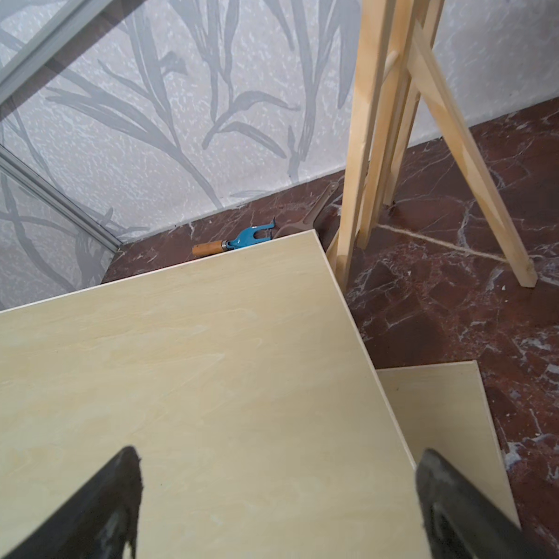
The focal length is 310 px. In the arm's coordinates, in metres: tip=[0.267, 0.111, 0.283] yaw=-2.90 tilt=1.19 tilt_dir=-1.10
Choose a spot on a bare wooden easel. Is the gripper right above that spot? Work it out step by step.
Bare wooden easel: at (398, 74)
Going straight down, the gripper lands at: (391, 504)
Error right in the picture ≈ 0.081 m
Error up in the picture ≈ 0.217 m
Picture right, in the arm's axes = (cos(yaw), sin(yaw)) = (cos(-2.90), sin(-2.90)) = (-0.971, -0.239)
Picture up, in the arm's axes = (-sin(yaw), cos(yaw)) = (0.239, -0.971)
Move = error right * picture right + error up * picture up = 0.081 * (-0.971, -0.239) + 0.217 * (0.239, -0.971) = (-0.027, -0.230) m
New position = tip + move = (0.267, 0.111) + (-0.027, -0.230) = (0.240, -0.119) m
Length of the move = sqrt((-0.027)^2 + (-0.230)^2) = 0.232 m
Lined up (within 0.02 m)? 0.232 >= 0.02, so no
